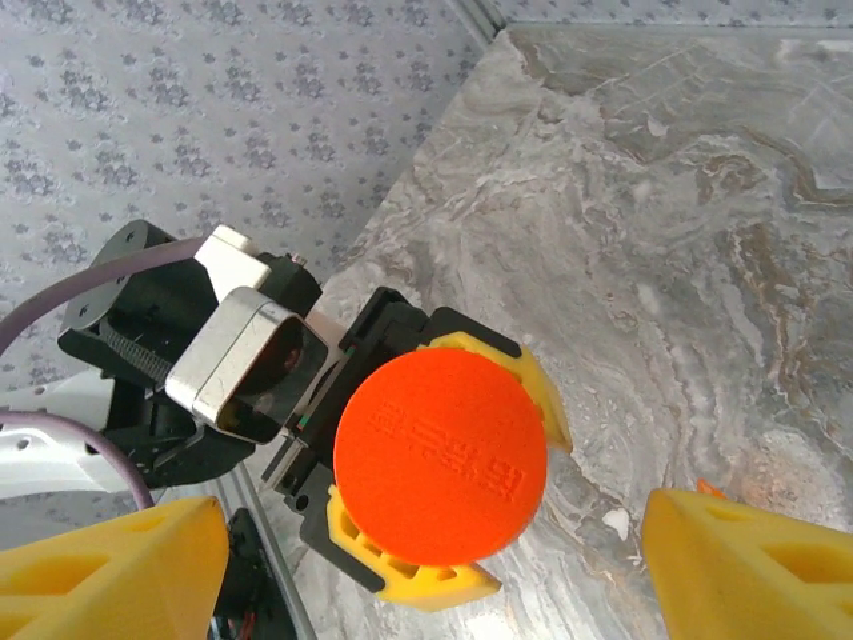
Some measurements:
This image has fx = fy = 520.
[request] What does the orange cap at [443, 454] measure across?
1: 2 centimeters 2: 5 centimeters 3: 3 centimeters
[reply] 2
